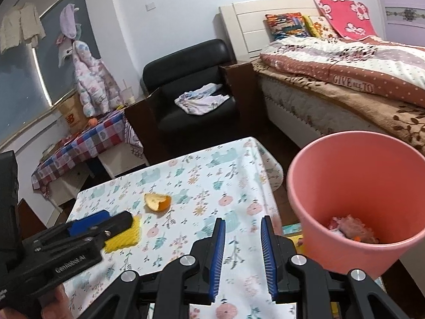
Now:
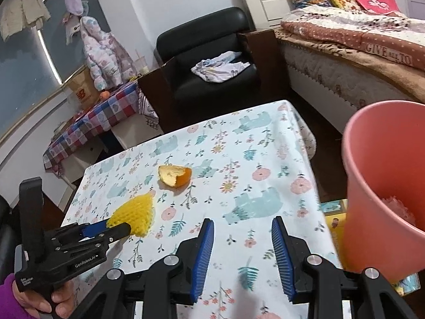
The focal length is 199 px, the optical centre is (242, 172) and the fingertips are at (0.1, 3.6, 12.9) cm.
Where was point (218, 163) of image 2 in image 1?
[193, 192]
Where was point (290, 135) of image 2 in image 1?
[250, 168]
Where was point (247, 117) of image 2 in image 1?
[218, 153]
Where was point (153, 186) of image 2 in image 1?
[140, 210]
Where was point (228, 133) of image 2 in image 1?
[202, 166]
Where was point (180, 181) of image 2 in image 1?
[162, 206]
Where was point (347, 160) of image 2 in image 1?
[290, 193]
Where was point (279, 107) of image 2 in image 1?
[244, 144]
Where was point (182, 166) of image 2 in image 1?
[164, 194]
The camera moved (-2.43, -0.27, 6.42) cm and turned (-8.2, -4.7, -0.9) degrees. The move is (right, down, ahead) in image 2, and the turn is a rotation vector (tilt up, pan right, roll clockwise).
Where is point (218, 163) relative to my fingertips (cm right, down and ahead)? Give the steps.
Same point in image 1: (193, 192)
Lens distortion: small
Corrected for the turn = (193, 192) rotated by (8.2, 4.7, 0.9) degrees = (210, 163)
Parallax in x = 210 − 218 = -8 px, too small to triangulate
Depth ≈ 28.1 cm
Right of the camera = (x − centre x) × depth ÷ focal length = (218 − 242) × 28.1 ÷ 199 = -3.4 cm
Down from the camera = (y − centre y) × depth ÷ focal length = (163 − 172) × 28.1 ÷ 199 = -1.3 cm
Offset = (right, down, depth) − fingertips = (-3.4, -1.3, 28.1) − (0.1, 3.6, 12.9) = (-3.5, -4.9, 15.2) cm
Would closing now pinch that exact spot? no
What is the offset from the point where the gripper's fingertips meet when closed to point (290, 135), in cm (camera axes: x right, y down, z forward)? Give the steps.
Same point in image 1: (250, 168)
Lens distortion: small
Corrected for the turn = (250, 168) rotated by (8.2, 4.7, 0.9) degrees = (267, 139)
Parallax in x = 267 − 290 = -23 px
Pixels from centre = 267 − 242 = 25 px
Depth = (focal length × move right − pixels from centre × move ahead) ÷ parallax = (199 × (-2.43) − 25 × 6.42) ÷ (-23) = (-483.57 − 160.5) ÷ (-23) = -644.07 ÷ (-23) = 28.0 cm
Right of the camera ≈ 6.9 cm
Down from the camera ≈ -5.4 cm
Offset = (right, down, depth) − fingertips = (6.9, -5.4, 28.0) − (0.1, 3.6, 12.9) = (6.8, -9.0, 15.1) cm
Would closing now pinch that exact spot? no
